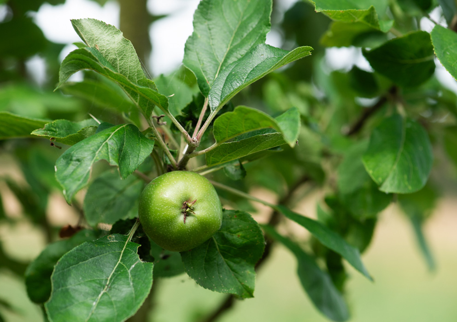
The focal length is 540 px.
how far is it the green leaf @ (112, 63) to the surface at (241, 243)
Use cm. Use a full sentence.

The straight-line distance between the green leaf @ (112, 63) and the surface at (241, 243) is 13.3 cm.

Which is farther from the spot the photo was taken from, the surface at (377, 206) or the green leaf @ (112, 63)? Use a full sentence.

Of the surface at (377, 206) and the green leaf @ (112, 63), the one farther from the camera is the surface at (377, 206).

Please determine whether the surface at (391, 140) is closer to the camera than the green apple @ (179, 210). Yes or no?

no

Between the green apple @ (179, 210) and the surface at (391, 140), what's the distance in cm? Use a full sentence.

The green apple @ (179, 210) and the surface at (391, 140) are 20.2 cm apart.

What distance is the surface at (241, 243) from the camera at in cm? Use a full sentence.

Looking through the camera, the surface at (241, 243) is about 33.8 cm away.

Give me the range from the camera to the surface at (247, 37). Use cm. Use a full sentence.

The camera sees the surface at (247, 37) at a depth of 36.1 cm.

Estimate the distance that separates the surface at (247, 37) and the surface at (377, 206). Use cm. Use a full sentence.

The surface at (247, 37) and the surface at (377, 206) sit about 17.7 cm from each other.

